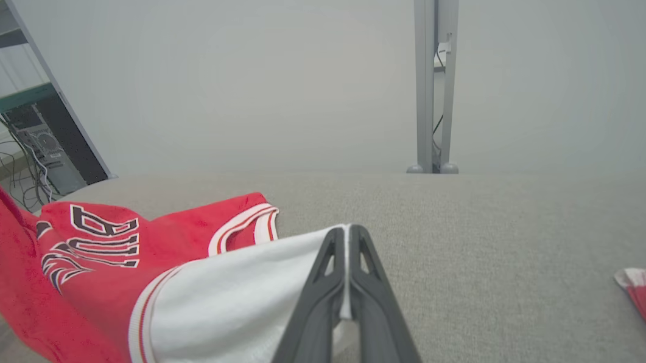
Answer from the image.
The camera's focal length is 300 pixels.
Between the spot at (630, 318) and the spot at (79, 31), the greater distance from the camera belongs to the spot at (79, 31).
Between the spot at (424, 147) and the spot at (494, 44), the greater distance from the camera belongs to the spot at (424, 147).
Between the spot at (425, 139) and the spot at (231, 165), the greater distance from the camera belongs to the spot at (231, 165).
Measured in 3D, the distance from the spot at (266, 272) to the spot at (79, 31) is 37.8 in.
